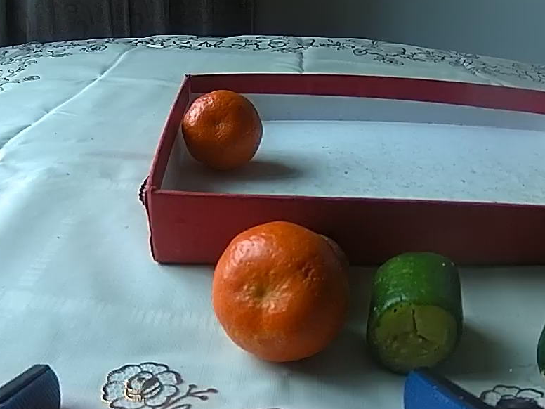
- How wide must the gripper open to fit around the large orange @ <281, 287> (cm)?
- 4.3 cm
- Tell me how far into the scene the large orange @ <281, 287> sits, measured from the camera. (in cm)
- 15.9 cm
